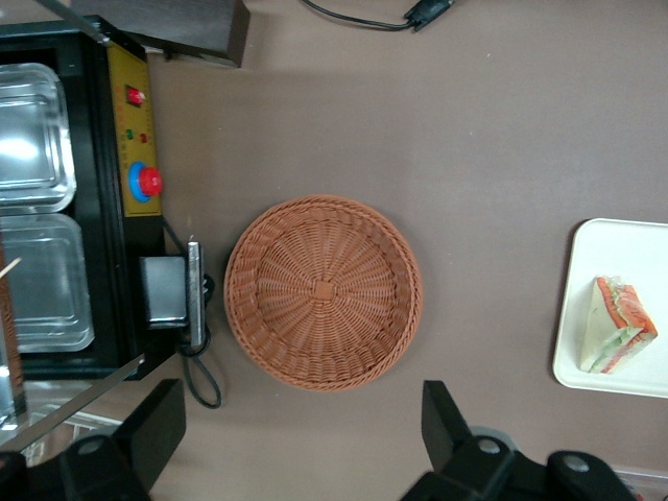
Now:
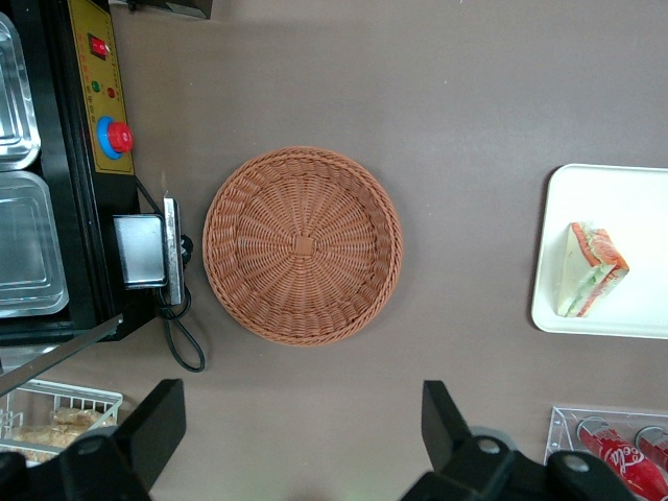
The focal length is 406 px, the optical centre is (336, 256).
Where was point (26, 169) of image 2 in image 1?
[61, 212]
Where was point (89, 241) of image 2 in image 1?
[115, 284]
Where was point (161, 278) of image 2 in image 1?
[182, 316]
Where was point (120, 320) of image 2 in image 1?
[141, 360]
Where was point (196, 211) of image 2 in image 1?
[220, 252]
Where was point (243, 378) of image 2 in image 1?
[258, 417]
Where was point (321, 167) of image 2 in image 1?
[344, 215]
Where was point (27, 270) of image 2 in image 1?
[56, 307]
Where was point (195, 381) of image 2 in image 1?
[211, 418]
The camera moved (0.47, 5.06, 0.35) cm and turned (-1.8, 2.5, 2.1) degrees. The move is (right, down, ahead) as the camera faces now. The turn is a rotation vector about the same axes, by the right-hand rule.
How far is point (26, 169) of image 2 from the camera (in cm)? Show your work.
Match in image 1: (61, 212)
Lens distortion: small
Corrected for the turn = (61, 212) rotated by (1.8, -2.5, -2.1) degrees = (32, 208)
Disparity in y = 208 - 169 = 39 px
Pixels from centre = 208 - 256 = -48 px
Depth = (focal length * move down - pixels from centre * move ahead) / disparity = (406 * 5.06 - (-48) * 0.35) / 39 = (2054.36 - (-16.8)) / 39 = 2071.16 / 39 = 53.1 cm
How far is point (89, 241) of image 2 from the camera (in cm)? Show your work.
Match in image 1: (115, 284)
Lens distortion: small
Corrected for the turn = (115, 284) rotated by (1.8, -2.5, -2.1) degrees = (93, 280)
Disparity in y = 280 - 241 = 39 px
Pixels from centre = 280 - 256 = 24 px
Depth = (focal length * move down - pixels from centre * move ahead) / disparity = (406 * 5.06 - 24 * 0.35) / 39 = (2054.36 - 8.4) / 39 = 2045.96 / 39 = 52.5 cm
